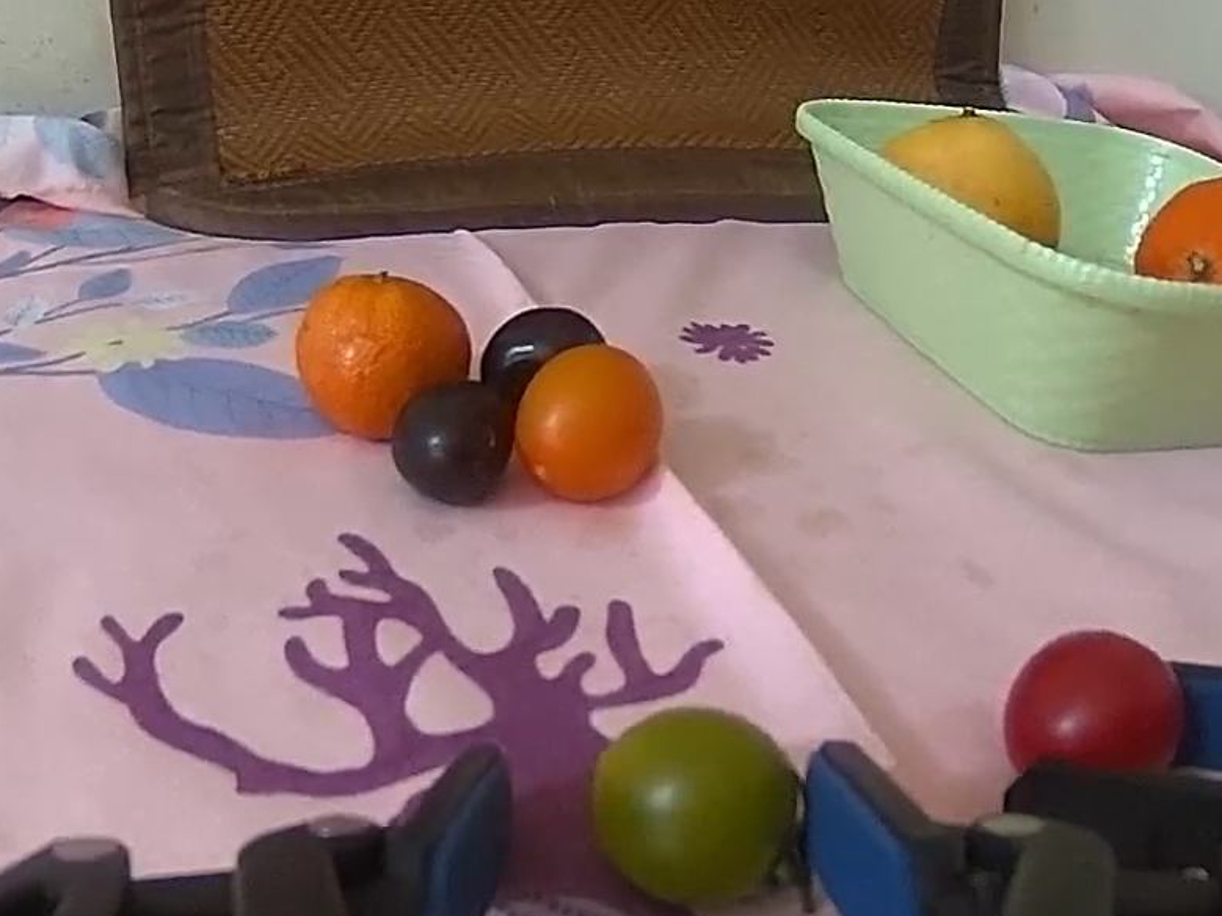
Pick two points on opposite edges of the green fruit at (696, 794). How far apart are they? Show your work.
Actual size ≈ 2.7 cm
Endpoints: (696, 708), (696, 907)
Apparent size = 907 - 708 = 199 px
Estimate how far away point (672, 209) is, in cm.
41.7
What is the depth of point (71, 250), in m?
0.34
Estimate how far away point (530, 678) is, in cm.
19.3
